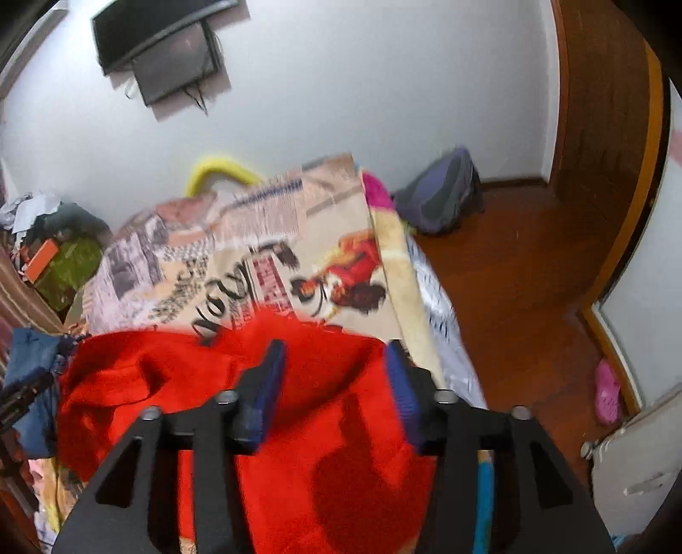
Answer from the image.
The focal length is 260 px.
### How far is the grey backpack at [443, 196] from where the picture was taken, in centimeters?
107.5 cm

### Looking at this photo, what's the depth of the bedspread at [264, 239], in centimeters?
51.4 cm

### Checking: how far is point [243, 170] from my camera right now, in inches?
45.9 in

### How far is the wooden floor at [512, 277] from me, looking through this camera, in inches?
37.1 in

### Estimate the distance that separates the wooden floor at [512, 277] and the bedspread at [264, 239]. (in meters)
1.011 m

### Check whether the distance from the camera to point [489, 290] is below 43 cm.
no

